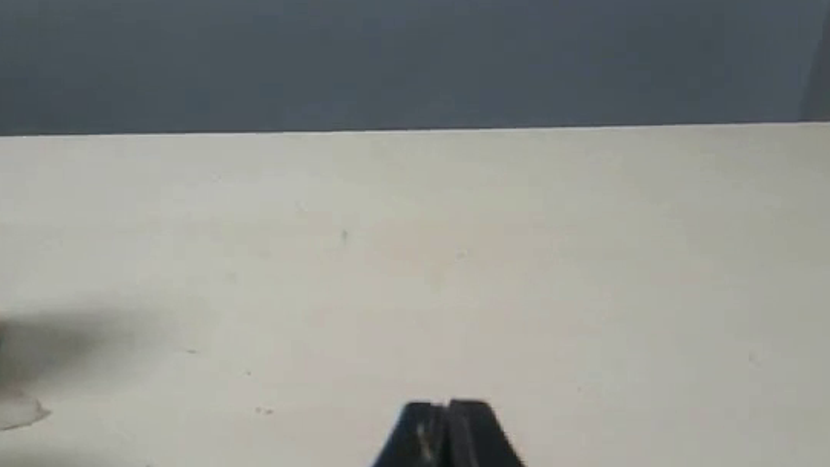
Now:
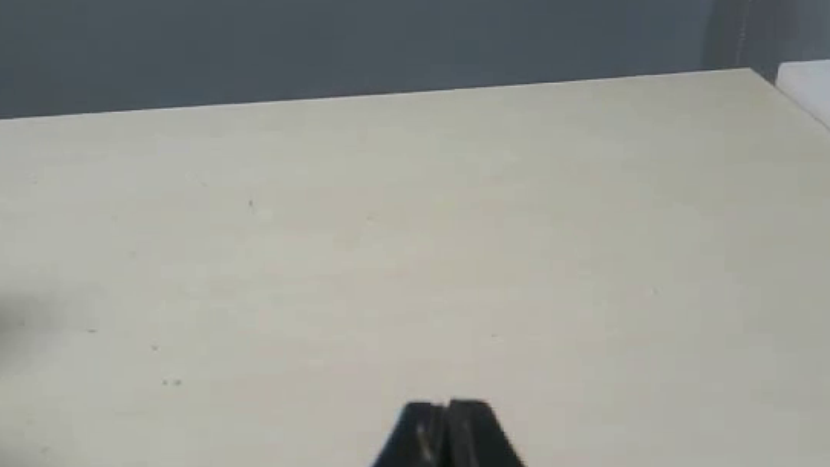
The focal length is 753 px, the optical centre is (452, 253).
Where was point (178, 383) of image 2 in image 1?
[269, 409]
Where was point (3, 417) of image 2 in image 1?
[107, 428]
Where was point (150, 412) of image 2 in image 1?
[242, 436]
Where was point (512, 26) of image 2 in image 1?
[607, 67]
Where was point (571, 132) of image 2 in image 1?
[666, 180]
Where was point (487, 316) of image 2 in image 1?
[574, 366]
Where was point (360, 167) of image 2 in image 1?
[452, 204]
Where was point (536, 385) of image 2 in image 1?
[622, 444]
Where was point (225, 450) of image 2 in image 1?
out of view
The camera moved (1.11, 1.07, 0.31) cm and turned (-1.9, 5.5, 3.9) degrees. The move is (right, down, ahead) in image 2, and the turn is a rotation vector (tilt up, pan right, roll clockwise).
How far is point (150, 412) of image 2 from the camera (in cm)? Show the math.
Same point in image 1: (242, 436)
Lens distortion: small
Without the rotation = (242, 436) rotated by (1.9, -5.5, -3.9) degrees = (176, 432)
Parallax in x = 176 - 150 = 26 px
Pixels from centre = 176 - 452 = -276 px
Depth = (focal length * move right - pixels from centre * move ahead) / parallax = (753 * 1.11 - (-276) * 0.31) / 26 = (835.83 - (-85.56)) / 26 = 921.39 / 26 = 35.4 cm
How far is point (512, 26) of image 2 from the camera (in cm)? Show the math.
Same point in image 1: (607, 67)
Lens distortion: small
Without the rotation = (607, 67) rotated by (1.9, -5.5, -3.9) degrees = (520, 35)
Parallax in y = 35 - 26 = 9 px, too small to triangulate
Depth: about 93.0 cm
